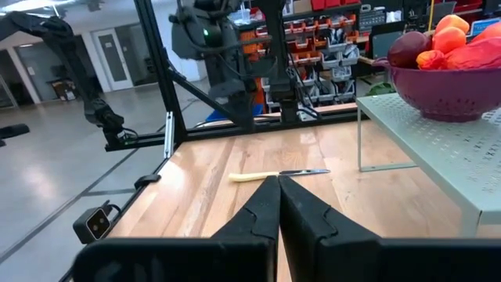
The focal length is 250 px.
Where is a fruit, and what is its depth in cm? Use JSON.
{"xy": [412, 43], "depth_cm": 29.8}
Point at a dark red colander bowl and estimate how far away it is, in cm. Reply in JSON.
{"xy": [452, 95], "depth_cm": 27.0}
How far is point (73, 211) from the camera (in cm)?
208.7
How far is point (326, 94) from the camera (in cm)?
235.6
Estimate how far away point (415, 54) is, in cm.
29.6
